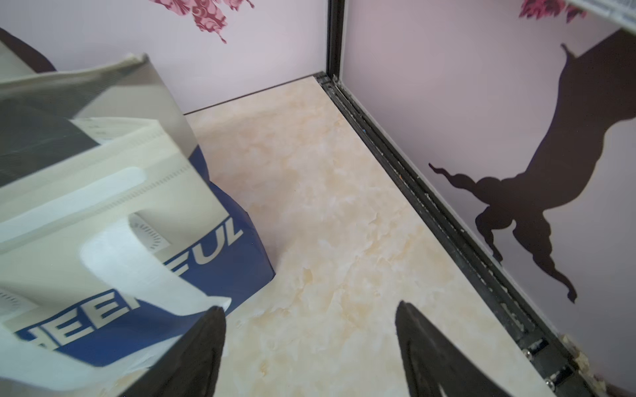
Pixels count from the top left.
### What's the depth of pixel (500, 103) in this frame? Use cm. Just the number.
28.6

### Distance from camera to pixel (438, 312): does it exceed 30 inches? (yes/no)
No

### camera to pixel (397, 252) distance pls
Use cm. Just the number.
34.3

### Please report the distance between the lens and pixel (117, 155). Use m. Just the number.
0.118

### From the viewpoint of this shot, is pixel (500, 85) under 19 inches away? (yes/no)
Yes

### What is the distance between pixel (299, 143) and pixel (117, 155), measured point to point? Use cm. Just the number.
37.6

